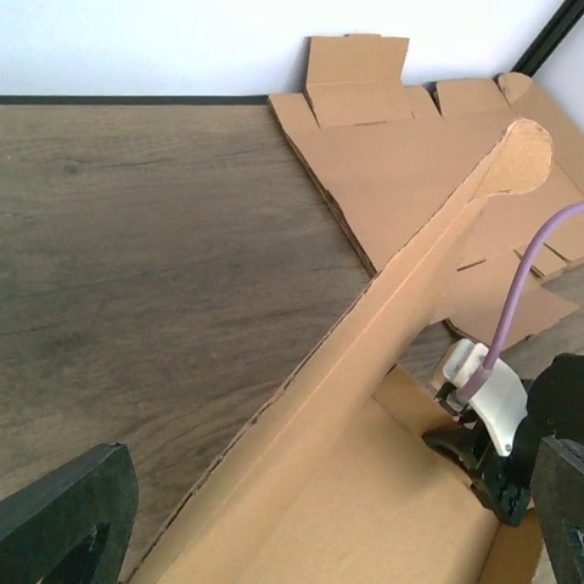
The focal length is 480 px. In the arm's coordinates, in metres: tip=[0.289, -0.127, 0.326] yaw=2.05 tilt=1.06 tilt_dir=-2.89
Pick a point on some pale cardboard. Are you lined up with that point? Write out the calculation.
Pale cardboard: at (329, 492)
Going straight down, the gripper lands at: (179, 570)
Gap right in the image: about 0.115 m
Gap up in the image: about 0.062 m
Image right, in the arm's axes = (cos(yaw), sin(yaw)) = (cos(2.05), sin(2.05)) = (-0.461, 0.887)
Image up, in the arm's axes = (-sin(yaw), cos(yaw)) = (-0.887, -0.461)
Move = gap right * image right + gap up * image up = 0.115 * (-0.461, 0.887) + 0.062 * (-0.887, -0.461) = (-0.108, 0.073) m
New position = tip + move = (0.289, -0.127) + (-0.108, 0.073) = (0.181, -0.054) m
Distance to move = sqrt((-0.108)^2 + 0.073^2) = 0.130 m
Lined up (within 0.02 m)? 0.130 >= 0.02, so no
